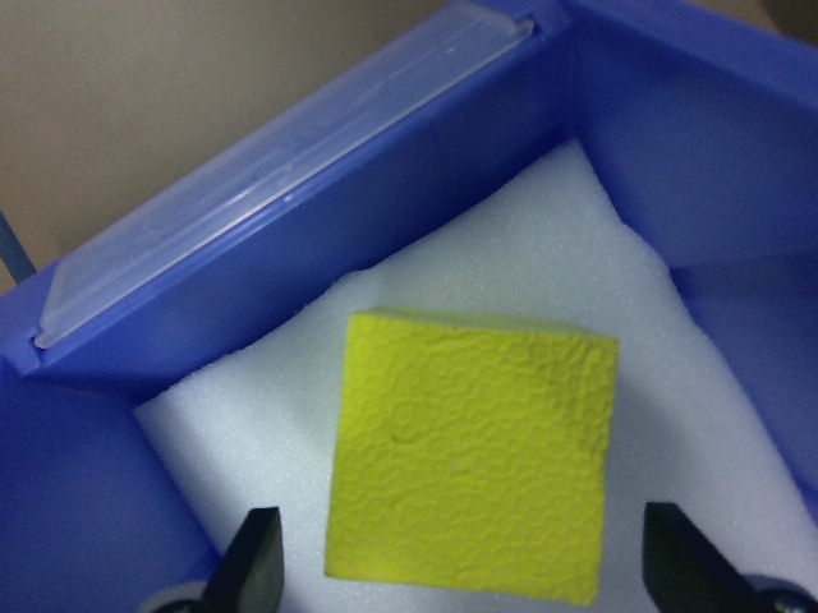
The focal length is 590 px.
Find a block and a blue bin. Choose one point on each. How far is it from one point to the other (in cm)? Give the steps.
Block: at (473, 443), depth ≈ 12.7 cm
Blue bin: at (692, 107), depth ≈ 12.5 cm
Offset in the image plane ≈ 8.5 cm
Depth offset = 12.7 − 12.5 = 0.2 cm
Distance = √(offset in the image plane² + depth offset²) = √(8.5² + 0.2²) = 8.5 cm
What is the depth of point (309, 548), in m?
0.19
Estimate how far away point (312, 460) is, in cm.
19.1
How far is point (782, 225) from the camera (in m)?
0.12
